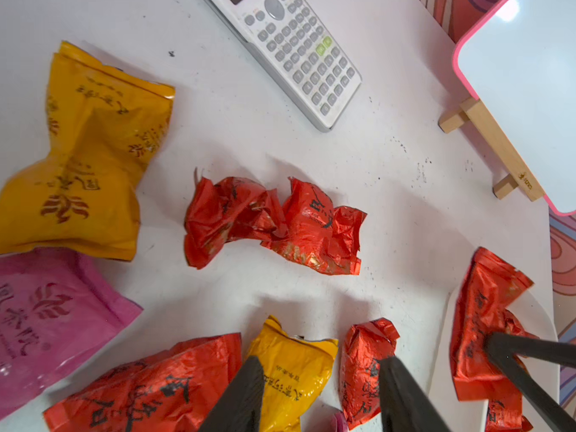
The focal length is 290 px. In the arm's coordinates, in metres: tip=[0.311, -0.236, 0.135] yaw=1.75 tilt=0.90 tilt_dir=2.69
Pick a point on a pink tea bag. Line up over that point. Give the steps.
Pink tea bag: at (15, 319)
Going straight down, the gripper lands at: (234, 336)
Offset right in the picture ≈ -0.090 m
Offset up in the picture ≈ 0.013 m
Picture right, in the arm's axes = (cos(yaw), sin(yaw)) = (cos(1.75), sin(1.75)) = (-0.178, 0.984)
Picture up, in the arm's axes = (-sin(yaw), cos(yaw)) = (-0.984, -0.178)
Move = offset right × picture right + offset up × picture up = -0.090 × (-0.178, 0.984) + 0.013 × (-0.984, -0.178) = (0.003, -0.091) m
New position = tip + move = (0.311, -0.236) + (0.003, -0.091) = (0.314, -0.327) m
Distance to move = √(0.003² + (-0.091)²) = 0.091 m
Lined up before the move (within 0.02 m)? 0.091 ≥ 0.02, so no
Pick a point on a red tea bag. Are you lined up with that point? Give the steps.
Red tea bag: at (371, 338)
Going straight down, the gripper lands at: (234, 336)
Offset right in the picture ≈ 0.113 m
Offset up in the picture ≈ -0.014 m
Picture right, in the arm's axes = (cos(yaw), sin(yaw)) = (cos(1.75), sin(1.75)) = (-0.178, 0.984)
Picture up, in the arm's axes = (-sin(yaw), cos(yaw)) = (-0.984, -0.178)
Move = offset right × picture right + offset up × picture up = 0.113 × (-0.178, 0.984) + (-0.014) × (-0.984, -0.178) = (-0.006, 0.114) m
New position = tip + move = (0.311, -0.236) + (-0.006, 0.114) = (0.305, -0.122) m
Distance to move = √((-0.006)² + 0.114²) = 0.114 m
Lined up (within 0.02 m)? 0.114 ≥ 0.02, so no
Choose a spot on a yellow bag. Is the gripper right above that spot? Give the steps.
Yellow bag: at (68, 202)
Going straight down, the gripper lands at: (234, 336)
Offset right in the picture ≈ -0.078 m
Offset up in the picture ≈ 0.059 m
Picture right, in the arm's axes = (cos(yaw), sin(yaw)) = (cos(1.75), sin(1.75)) = (-0.178, 0.984)
Picture up, in the arm's axes = (-sin(yaw), cos(yaw)) = (-0.984, -0.178)
Move = offset right × picture right + offset up × picture up = -0.078 × (-0.178, 0.984) + 0.059 × (-0.984, -0.178) = (-0.044, -0.087) m
New position = tip + move = (0.311, -0.236) + (-0.044, -0.087) = (0.267, -0.323) m
Distance to move = √((-0.044)² + (-0.087)²) = 0.097 m
Lined up (within 0.02 m)? 0.097 ≥ 0.02, so no
